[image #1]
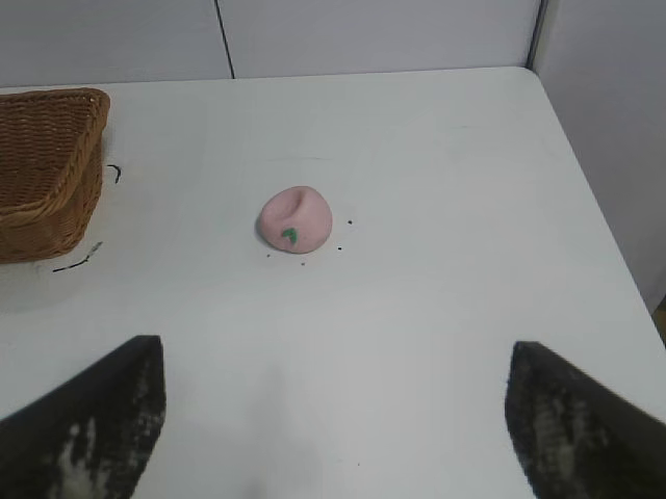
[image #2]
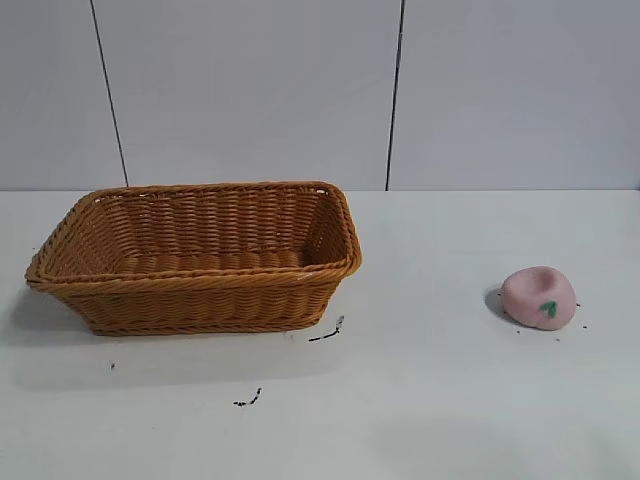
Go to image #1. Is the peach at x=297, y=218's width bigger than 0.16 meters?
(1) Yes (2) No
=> (2) No
